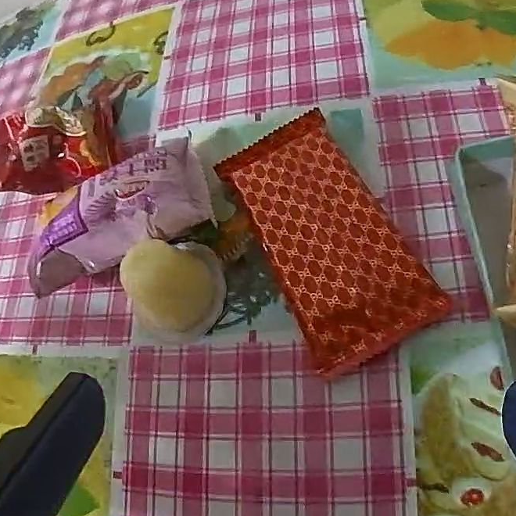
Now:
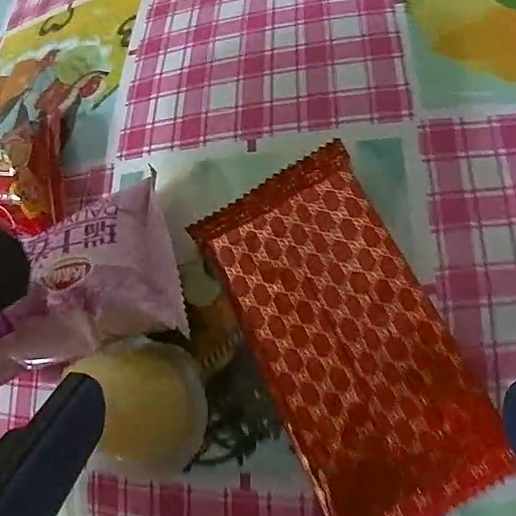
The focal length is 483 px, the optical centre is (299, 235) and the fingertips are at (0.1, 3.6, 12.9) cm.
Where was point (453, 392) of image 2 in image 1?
[397, 259]
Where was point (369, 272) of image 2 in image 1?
[337, 185]
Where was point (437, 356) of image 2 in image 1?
[384, 236]
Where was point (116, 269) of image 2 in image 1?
[167, 183]
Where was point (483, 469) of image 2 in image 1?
[422, 312]
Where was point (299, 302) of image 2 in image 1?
[291, 206]
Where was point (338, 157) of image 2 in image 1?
[317, 119]
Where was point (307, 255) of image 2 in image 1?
[296, 177]
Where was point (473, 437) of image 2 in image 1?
[413, 292]
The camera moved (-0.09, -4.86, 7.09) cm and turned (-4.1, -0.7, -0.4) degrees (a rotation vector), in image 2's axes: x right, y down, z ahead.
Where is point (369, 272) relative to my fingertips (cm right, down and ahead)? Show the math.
In image 1: (337, 185)
Lens distortion: small
With the camera's turn undone = (337, 185) rotated by (4.1, 0.7, 0.4) degrees = (344, 150)
Disparity in y = 150 - 272 = -122 px
Pixels from centre = 150 - 235 = -85 px
Depth = (focal length * move down - pixels from centre * move ahead) / disparity = (483 * (-4.86) - (-85) * 7.09) / (-122) = (-2347.38 - (-602.65)) / (-122) = -1744.73 / (-122) = 14.3 cm
Right of the camera = (x - centre x) * depth / focal length = (369 - 299) * 14.3 / 483 = 2.1 cm
Down from the camera = (y - centre y) * depth / focal length = (272 - 235) * 14.3 / 483 = 1.1 cm
From the fingertips = (right, down, depth) - fingertips = (2.1, 1.1, 14.3) - (0.1, 3.6, 12.9) = (2.0, -2.5, 1.4) cm
Between the fingers? no
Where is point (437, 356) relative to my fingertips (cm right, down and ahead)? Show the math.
In image 1: (384, 236)
Lens distortion: small
With the camera's turn undone = (384, 236) rotated by (4.1, 0.7, 0.4) degrees = (390, 202)
Disparity in y = 202 - 356 = -154 px
Pixels from centre = 202 - 235 = -33 px
Depth = (focal length * move down - pixels from centre * move ahead) / disparity = (483 * (-4.86) - (-33) * 7.09) / (-154) = (-2347.38 - (-233.97)) / (-154) = -2113.41 / (-154) = 13.7 cm
Right of the camera: about 4.2 cm
Down from the camera: about 3.6 cm
From the fingertips = (right, down, depth) - fingertips = (4.2, 3.6, 13.7) - (0.1, 3.6, 12.9) = (4.1, 0.0, 0.8) cm
Between the fingers? maybe
